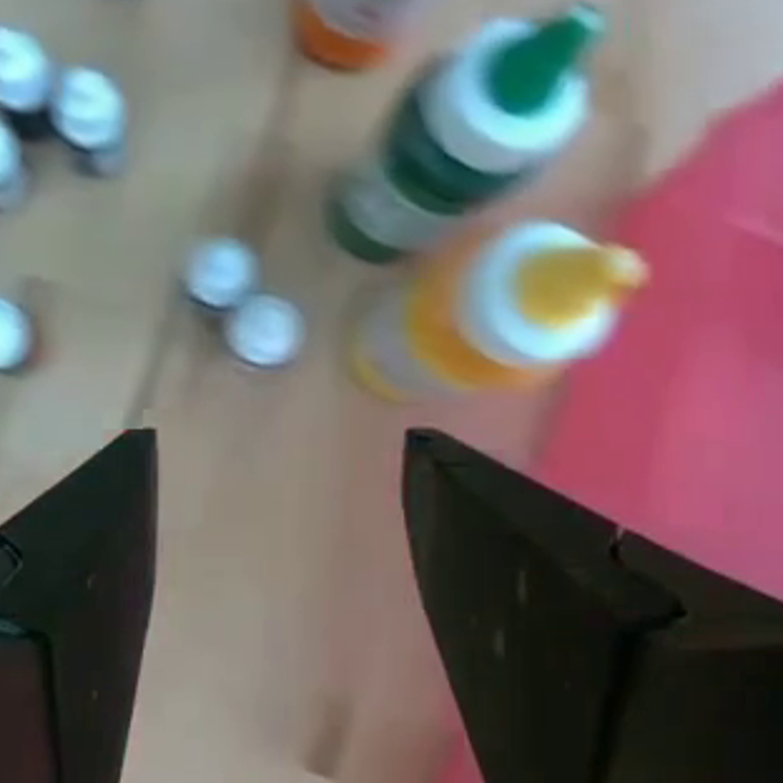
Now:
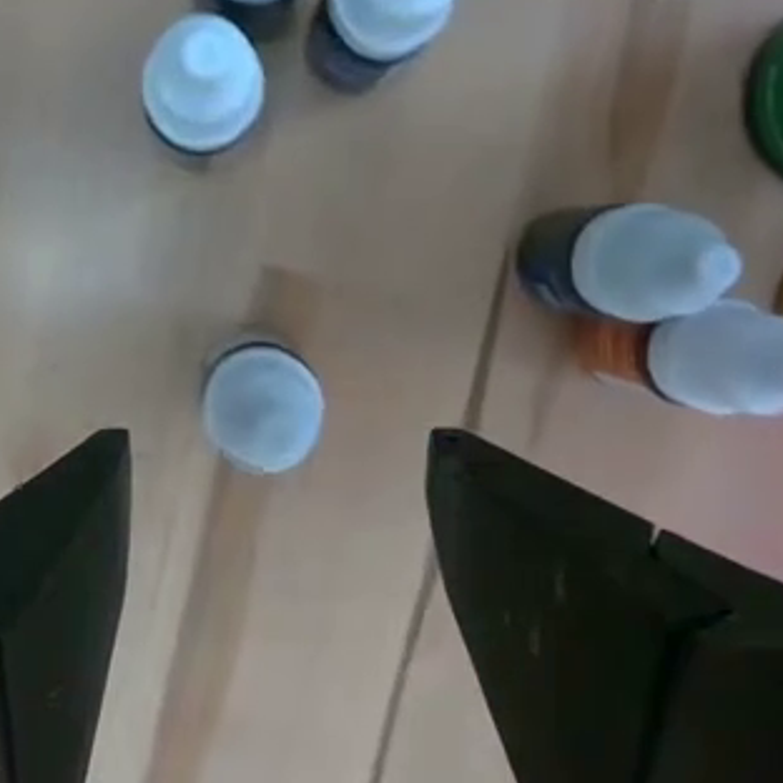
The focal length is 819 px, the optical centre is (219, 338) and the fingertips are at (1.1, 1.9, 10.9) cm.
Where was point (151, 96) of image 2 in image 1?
out of view
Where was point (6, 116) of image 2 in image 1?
out of view
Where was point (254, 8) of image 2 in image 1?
[22, 116]
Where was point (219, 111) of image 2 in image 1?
out of view
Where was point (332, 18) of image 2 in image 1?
[57, 123]
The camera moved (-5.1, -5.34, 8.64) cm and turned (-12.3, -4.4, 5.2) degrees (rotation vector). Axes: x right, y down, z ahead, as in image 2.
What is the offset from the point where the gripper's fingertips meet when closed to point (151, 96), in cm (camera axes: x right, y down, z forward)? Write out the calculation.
Same point in image 1: out of view, so can't triangulate
Depth ≈ 11.5 cm
Right of the camera = (x - centre x) · depth / focal length = (151 - 219) · 11.5 / 819 = -1.0 cm
Down from the camera = (y - centre y) · depth / focal length = (96 - 338) · 11.5 / 819 = -3.4 cm
Offset = (right, down, depth) - fingertips = (-1.0, -3.4, 11.5) - (1.1, 1.9, 10.9) = (-2.1, -5.3, 0.6) cm
Between the fingers? no
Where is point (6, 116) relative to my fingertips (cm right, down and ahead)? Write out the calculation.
Same point in image 1: out of view, so can't triangulate
Depth ≈ 14.8 cm
Right of the camera = (x - centre x) · depth / focal length = (6 - 219) · 14.8 / 819 = -3.8 cm
Down from the camera = (y - centre y) · depth / focal length = (116 - 338) · 14.8 / 819 = -4.0 cm
Offset = (right, down, depth) - fingertips = (-3.8, -4.0, 14.8) - (1.1, 1.9, 10.9) = (-4.9, -5.9, 3.9) cm
Between the fingers? no
